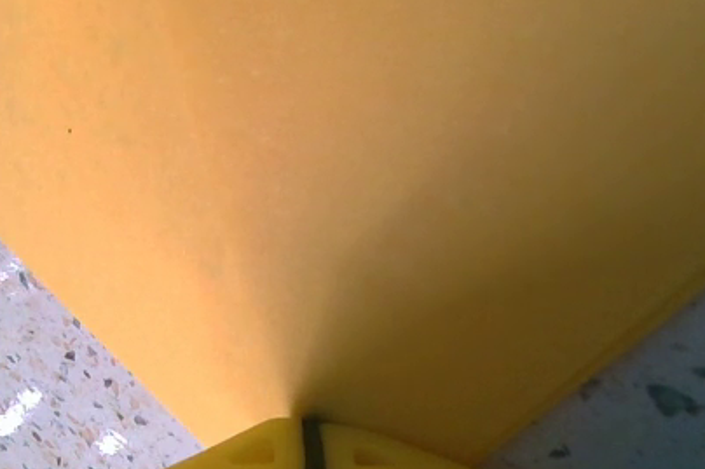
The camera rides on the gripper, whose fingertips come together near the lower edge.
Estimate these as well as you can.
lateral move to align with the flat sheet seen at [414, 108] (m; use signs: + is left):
-0.008
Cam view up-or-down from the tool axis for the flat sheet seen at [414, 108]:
up
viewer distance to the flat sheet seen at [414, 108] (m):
0.065
